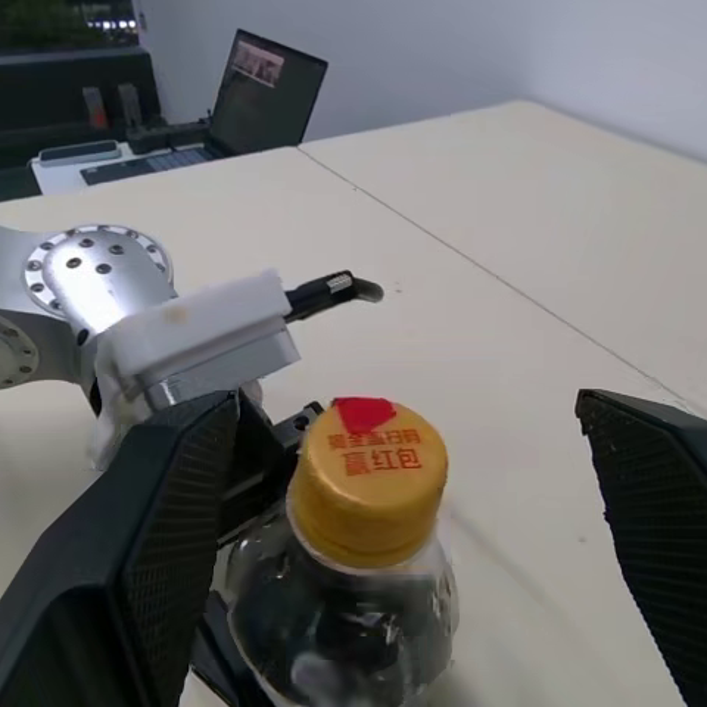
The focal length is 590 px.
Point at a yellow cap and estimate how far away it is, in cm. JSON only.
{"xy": [367, 485], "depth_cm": 10.7}
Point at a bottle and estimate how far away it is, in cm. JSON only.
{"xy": [342, 589], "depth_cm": 12.5}
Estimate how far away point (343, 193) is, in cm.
59.2
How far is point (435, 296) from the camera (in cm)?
43.3
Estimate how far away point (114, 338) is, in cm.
14.1
